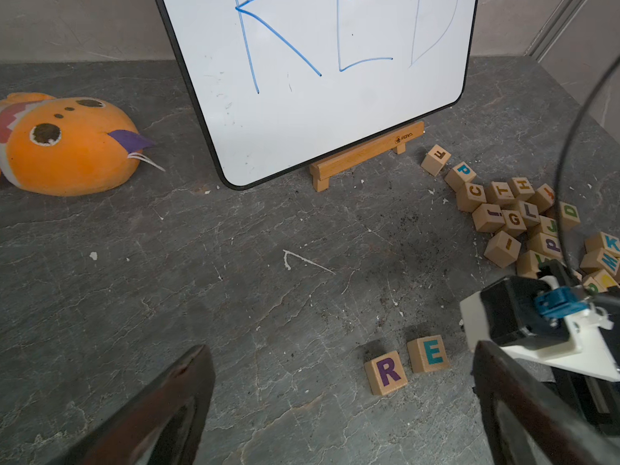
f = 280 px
Question: If the orange plush toy were reflected across the gripper in the camera view, which side of the gripper would it end up on, left or right?
Answer: Right

Question: Which vertical rule-of-thirds line is the orange plush toy farther from: right or left?
Answer: Right

